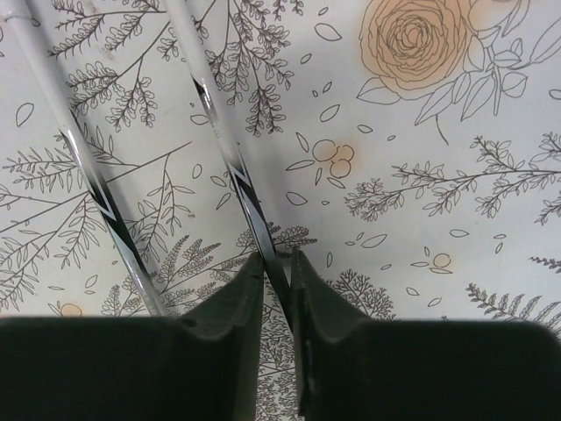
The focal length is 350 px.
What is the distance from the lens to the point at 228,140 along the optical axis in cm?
13.5

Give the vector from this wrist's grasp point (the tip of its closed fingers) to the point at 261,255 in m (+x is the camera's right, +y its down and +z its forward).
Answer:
(-0.006, -0.003, -0.014)

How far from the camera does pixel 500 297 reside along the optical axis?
0.158 m

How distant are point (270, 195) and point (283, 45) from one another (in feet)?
0.186

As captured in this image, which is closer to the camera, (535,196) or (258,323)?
(258,323)

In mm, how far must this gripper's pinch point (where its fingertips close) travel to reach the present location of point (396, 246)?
52

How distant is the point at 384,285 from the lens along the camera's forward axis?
156 millimetres

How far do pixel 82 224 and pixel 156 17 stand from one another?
90 millimetres

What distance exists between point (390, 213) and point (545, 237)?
69 mm

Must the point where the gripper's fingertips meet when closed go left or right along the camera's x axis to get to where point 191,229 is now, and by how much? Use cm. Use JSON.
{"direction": "left", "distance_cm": 3.7}

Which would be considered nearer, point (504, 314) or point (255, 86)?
point (255, 86)

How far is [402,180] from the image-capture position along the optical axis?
5.49 inches

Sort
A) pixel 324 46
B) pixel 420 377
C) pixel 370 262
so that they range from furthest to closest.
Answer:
1. pixel 370 262
2. pixel 324 46
3. pixel 420 377

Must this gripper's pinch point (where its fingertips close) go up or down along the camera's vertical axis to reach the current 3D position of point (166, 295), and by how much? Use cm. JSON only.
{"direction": "down", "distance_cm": 1.9}

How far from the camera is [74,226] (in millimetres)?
149

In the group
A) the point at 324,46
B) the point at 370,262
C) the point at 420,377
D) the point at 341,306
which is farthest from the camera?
the point at 370,262

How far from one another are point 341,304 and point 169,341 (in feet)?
0.196

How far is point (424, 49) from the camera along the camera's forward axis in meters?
0.123

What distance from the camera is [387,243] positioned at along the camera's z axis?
149 millimetres

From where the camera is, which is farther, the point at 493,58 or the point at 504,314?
the point at 504,314

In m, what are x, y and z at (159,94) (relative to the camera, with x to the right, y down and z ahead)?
(-0.046, -0.045, 0.130)

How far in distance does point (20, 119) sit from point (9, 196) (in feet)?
0.113

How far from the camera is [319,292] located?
0.313 ft

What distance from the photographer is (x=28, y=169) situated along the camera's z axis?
141 millimetres

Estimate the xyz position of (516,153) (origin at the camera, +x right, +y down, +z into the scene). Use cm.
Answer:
(9.3, -2.4, 13.5)

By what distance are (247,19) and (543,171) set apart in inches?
5.09

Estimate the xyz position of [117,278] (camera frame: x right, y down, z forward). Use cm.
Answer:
(-7.5, 3.0, 15.8)
